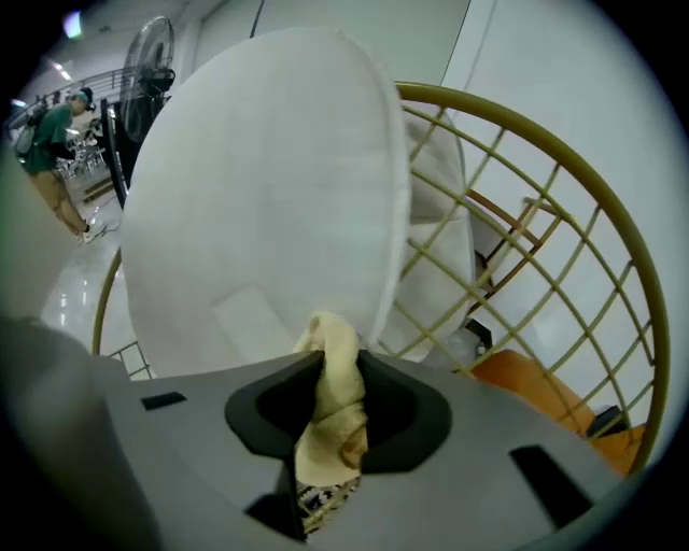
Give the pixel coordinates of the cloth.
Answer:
[334, 399]

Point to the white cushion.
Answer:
(269, 193)

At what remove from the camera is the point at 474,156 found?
497 millimetres

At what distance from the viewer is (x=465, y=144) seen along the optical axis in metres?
0.49
